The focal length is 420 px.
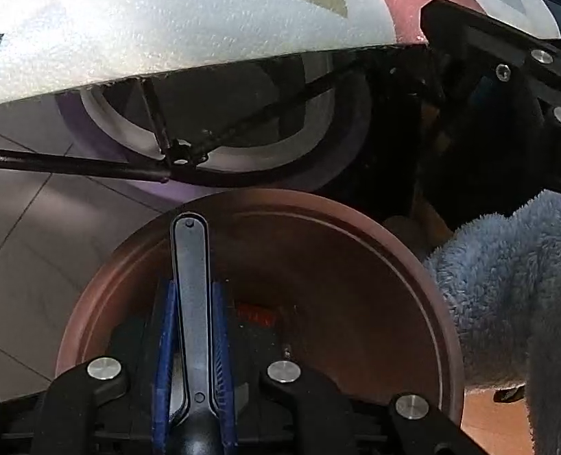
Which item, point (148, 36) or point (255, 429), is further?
point (148, 36)

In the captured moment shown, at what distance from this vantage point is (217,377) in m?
0.085

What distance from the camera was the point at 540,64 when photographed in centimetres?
9.7

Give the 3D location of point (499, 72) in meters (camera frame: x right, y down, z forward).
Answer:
(0.071, -0.045, 0.113)

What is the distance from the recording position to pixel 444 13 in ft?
0.399

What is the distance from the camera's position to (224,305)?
4.20 inches

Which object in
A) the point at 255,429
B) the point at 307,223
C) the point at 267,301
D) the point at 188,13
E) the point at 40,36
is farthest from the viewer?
the point at 267,301

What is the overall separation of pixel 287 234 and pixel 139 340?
0.737 ft

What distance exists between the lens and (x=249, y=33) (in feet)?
0.439

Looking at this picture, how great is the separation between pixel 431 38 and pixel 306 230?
0.191 m

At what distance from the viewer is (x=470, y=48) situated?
0.382 feet

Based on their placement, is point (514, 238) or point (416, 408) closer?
point (416, 408)

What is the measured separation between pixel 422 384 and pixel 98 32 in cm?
30.1

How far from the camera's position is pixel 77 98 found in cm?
44.7

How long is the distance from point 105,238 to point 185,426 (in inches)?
21.88

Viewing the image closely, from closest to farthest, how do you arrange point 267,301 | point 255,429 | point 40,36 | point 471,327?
point 255,429
point 40,36
point 471,327
point 267,301

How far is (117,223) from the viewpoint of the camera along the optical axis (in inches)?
23.62

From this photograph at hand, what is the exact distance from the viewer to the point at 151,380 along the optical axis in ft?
0.257

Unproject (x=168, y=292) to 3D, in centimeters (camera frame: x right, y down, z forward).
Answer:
(-2.8, 1.7, 10.6)

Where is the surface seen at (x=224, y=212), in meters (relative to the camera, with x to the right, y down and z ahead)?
(-0.037, -0.010, 0.276)

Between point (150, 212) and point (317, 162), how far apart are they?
0.901ft

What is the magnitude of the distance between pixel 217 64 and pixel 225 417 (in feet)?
0.352

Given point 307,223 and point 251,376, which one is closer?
point 251,376
